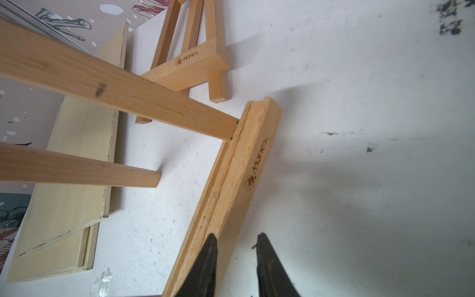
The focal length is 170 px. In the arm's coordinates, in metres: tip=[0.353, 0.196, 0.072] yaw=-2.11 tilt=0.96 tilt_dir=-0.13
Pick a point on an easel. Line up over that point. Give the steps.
Easel: at (38, 62)
Spot straight below the gripper: (271, 235)
Error right in the image ≈ -0.046 m
Error up in the image ≈ 0.067 m
Image right, in the arm's axes = (cos(yaw), sin(yaw)) = (cos(-2.11), sin(-2.11)) = (-0.513, -0.858)
Image up, in the arm's axes = (-sin(yaw), cos(yaw)) = (0.858, -0.513)
Move = error right * image right + error up * image up = -0.046 * (-0.513, -0.858) + 0.067 * (0.858, -0.513) = (0.081, 0.005) m
New position = tip + move = (0.353, 0.196) + (0.081, 0.005) = (0.434, 0.201) m
Distance to move = sqrt(0.081^2 + 0.005^2) = 0.081 m
Lined up already (within 0.02 m)? 0.081 >= 0.02, so no
